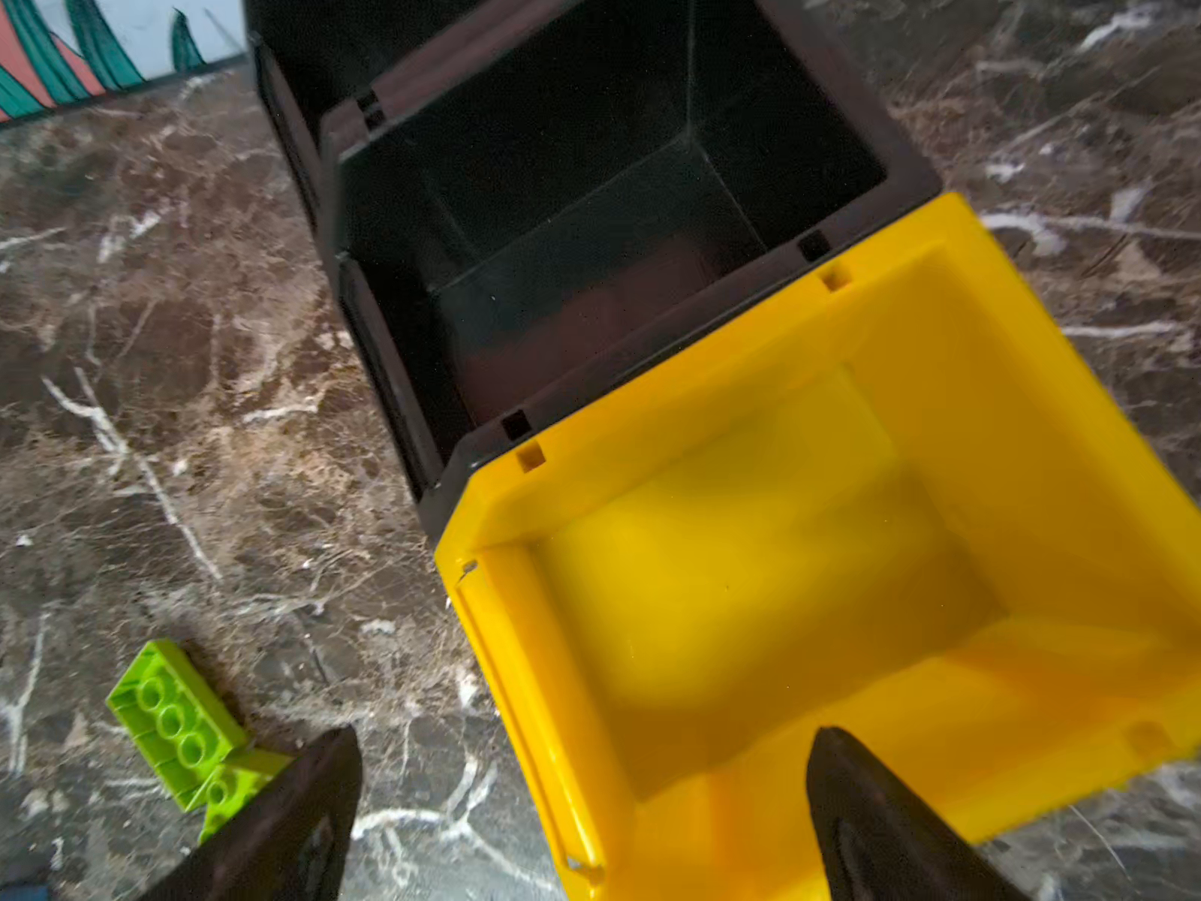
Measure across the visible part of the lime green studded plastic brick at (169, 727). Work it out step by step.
Actual span ≈ 3.9 cm
Edge pixels: (140, 750), (213, 693)
Apparent span = √((213 − 140)² + (750 − 693)²) = 93 px
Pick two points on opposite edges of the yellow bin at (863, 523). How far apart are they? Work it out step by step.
Actual span ≈ 17.9 cm
Edge pixels: (531, 790), (1136, 434)
Apparent span = √((1136 − 531)² + (790 − 434)²) = 702 px
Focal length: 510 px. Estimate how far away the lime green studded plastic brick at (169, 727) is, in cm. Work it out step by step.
Distance = focal length × actual span ÷ apparent span = 510 × 3.9 ÷ 93 = 21.4 cm
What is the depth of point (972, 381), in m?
0.135
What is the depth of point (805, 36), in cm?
14.0
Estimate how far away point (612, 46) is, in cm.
17.5
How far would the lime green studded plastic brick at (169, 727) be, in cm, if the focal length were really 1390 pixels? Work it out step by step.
Distance = focal length × actual span ÷ apparent span = 1390 × 3.9 ÷ 93 = 58.3 cm
